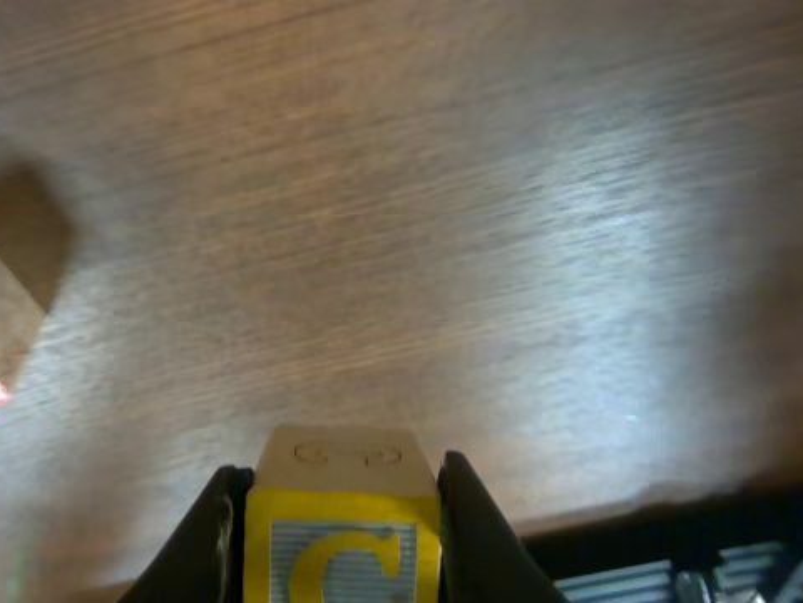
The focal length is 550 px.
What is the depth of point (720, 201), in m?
0.148
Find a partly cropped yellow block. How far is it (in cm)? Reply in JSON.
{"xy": [345, 494], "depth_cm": 8.4}
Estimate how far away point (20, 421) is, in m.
0.183
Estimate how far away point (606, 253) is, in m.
0.157
